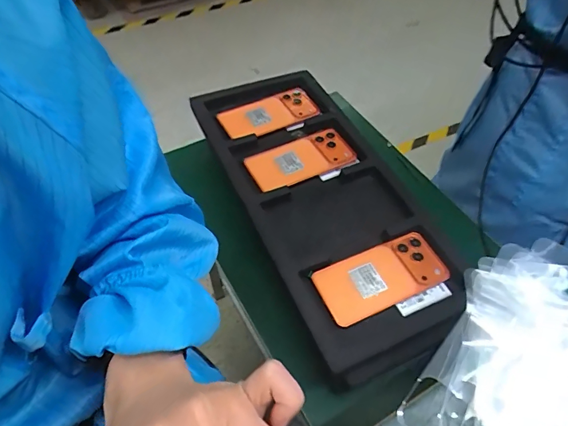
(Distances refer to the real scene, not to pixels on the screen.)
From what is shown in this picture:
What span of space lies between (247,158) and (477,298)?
37.5 cm

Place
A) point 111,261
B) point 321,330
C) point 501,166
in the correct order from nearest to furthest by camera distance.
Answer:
point 111,261 → point 321,330 → point 501,166

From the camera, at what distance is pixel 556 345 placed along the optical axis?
0.276 metres

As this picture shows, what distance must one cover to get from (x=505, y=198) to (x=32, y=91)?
66.7 cm

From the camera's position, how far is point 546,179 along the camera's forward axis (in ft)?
1.873

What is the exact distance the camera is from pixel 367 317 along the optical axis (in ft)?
1.513

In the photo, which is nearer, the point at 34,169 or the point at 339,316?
the point at 34,169

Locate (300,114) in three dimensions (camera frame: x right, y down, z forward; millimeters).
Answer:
(27, -162, 652)

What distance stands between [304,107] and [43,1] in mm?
508

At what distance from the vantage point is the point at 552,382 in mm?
264

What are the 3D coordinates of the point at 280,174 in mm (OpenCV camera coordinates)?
(-5, -56, 580)

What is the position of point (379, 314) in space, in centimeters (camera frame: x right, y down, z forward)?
(11.3, 12.0, 47.1)

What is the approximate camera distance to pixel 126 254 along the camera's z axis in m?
0.290

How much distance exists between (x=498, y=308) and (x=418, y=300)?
19.5cm

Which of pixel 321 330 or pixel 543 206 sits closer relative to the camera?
pixel 321 330

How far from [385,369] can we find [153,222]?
0.304 meters

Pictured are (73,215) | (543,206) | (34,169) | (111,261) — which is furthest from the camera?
(543,206)

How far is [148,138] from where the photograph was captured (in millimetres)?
321

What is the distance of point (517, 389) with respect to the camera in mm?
261

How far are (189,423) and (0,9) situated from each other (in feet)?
0.637

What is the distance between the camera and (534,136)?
1.881 feet

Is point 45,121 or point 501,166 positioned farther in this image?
point 501,166

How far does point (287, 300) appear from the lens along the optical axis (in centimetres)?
55.0
